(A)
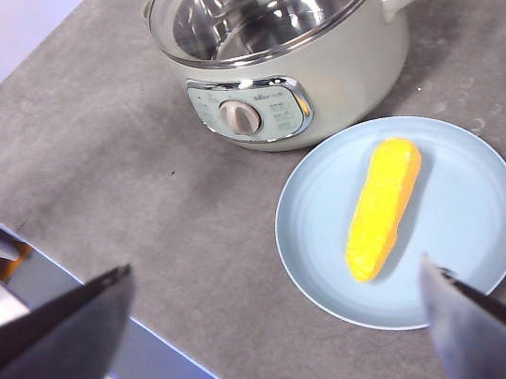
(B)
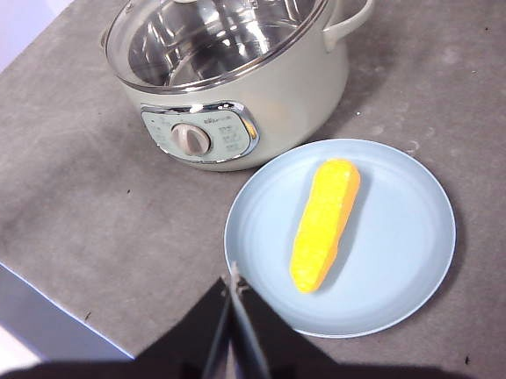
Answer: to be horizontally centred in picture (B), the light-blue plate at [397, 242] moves left.
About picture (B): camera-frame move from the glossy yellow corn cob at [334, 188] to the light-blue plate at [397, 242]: 2 inches to the right, 2 inches down and 0 inches back
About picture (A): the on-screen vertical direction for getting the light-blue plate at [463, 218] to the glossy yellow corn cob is up
